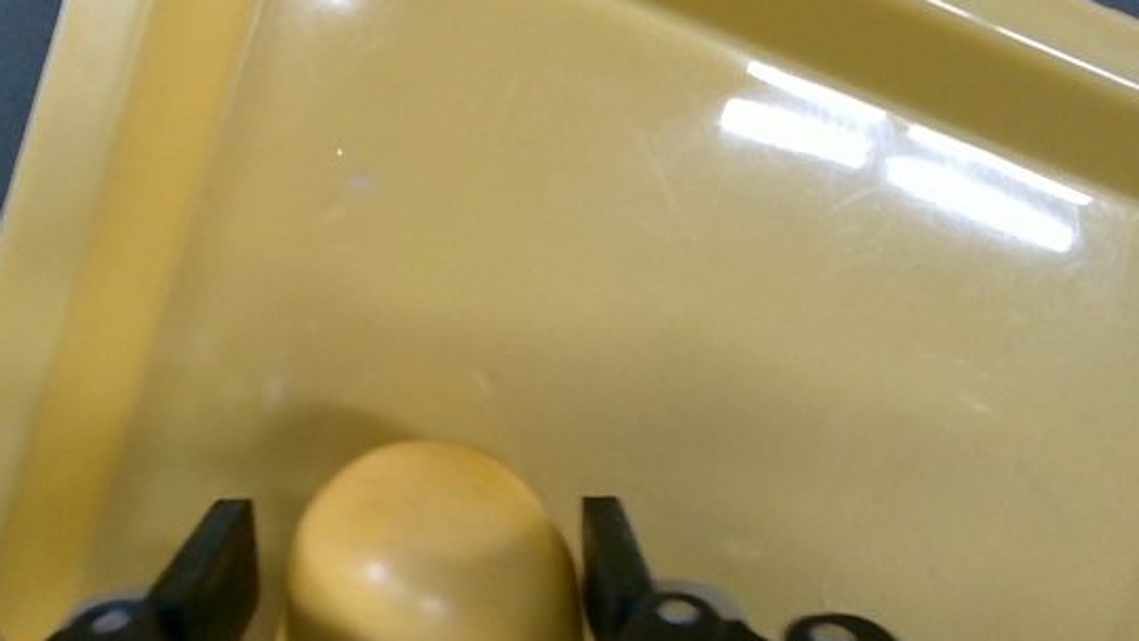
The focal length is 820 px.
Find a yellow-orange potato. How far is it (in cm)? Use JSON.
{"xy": [429, 580], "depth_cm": 12.9}
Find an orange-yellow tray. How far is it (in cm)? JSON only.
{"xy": [676, 338], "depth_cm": 18.4}
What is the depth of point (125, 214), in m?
0.150
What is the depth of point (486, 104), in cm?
17.2
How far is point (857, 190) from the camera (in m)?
0.185
